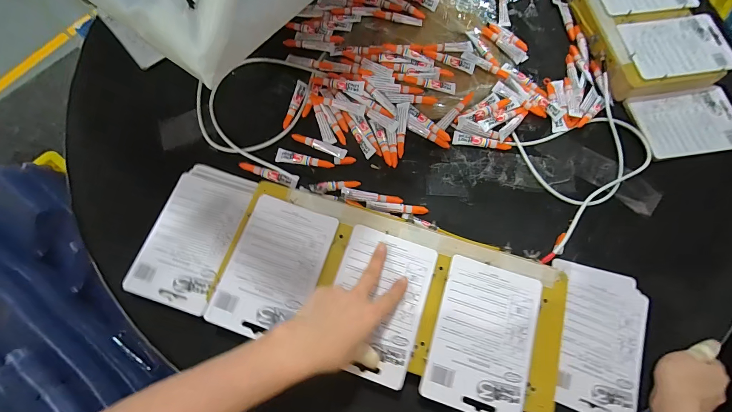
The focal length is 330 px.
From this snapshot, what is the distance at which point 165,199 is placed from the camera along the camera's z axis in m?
0.441

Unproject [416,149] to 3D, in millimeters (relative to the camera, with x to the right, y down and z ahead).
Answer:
(78, -87, 499)

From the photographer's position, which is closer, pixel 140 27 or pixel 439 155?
pixel 140 27

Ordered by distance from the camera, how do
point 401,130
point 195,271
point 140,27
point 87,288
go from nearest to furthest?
point 140,27, point 195,271, point 401,130, point 87,288

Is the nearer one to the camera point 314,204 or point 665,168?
point 314,204

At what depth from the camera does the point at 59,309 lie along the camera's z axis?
1.668 ft

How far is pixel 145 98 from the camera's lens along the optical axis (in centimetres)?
51.4

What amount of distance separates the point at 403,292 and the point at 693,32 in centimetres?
65.2

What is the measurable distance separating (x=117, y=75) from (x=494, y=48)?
2.047 feet

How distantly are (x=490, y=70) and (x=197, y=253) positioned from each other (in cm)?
51.7

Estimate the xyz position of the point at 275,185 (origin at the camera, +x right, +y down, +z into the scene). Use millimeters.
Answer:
(-120, -27, 433)

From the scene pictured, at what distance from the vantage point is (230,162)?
1.563 ft

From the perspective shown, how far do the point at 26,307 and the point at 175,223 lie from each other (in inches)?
10.91

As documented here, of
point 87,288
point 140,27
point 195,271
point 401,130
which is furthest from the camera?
point 87,288

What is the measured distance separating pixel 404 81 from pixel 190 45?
304 mm

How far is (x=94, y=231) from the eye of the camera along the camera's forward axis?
437mm

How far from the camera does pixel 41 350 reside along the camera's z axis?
43.6 cm

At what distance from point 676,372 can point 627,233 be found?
17.5cm

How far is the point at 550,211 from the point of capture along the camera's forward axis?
467 millimetres

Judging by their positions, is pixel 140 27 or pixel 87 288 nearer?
pixel 140 27

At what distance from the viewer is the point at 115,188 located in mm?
452

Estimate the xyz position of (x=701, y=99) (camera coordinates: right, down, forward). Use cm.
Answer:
(54.6, -17.4, 53.1)

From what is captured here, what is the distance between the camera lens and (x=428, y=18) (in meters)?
0.569
